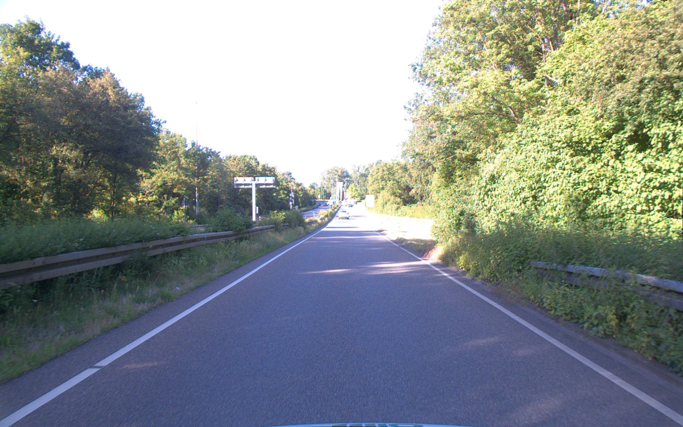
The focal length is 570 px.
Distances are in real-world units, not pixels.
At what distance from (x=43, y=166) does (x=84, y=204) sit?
3.69 m

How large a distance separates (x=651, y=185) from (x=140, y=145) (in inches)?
1191

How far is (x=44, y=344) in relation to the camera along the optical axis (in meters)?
6.46

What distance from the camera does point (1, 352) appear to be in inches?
231

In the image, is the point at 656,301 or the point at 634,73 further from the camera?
the point at 634,73

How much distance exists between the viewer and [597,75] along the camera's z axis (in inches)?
490

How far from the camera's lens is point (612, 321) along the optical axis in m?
7.02

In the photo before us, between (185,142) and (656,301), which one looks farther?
(185,142)

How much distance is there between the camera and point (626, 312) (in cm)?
703

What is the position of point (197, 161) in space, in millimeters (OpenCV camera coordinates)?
(-13898, -4360, 53494)

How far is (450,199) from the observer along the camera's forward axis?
36163 mm

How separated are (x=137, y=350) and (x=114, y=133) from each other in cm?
2825

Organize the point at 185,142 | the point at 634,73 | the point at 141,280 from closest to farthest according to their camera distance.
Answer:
the point at 141,280 → the point at 634,73 → the point at 185,142

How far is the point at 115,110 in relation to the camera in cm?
3215

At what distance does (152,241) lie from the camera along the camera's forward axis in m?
11.6

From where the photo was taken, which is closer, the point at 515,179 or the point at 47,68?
the point at 515,179

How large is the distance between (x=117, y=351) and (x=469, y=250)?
10.1 metres

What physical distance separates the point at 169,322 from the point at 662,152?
10431mm

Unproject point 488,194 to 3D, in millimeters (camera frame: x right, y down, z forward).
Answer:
(5675, -576, 23005)

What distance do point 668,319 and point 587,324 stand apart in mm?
1497

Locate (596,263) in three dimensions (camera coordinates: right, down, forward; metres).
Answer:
(3.77, 0.78, 8.69)

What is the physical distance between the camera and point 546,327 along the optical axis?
827cm

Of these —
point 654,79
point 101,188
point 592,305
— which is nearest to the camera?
point 592,305
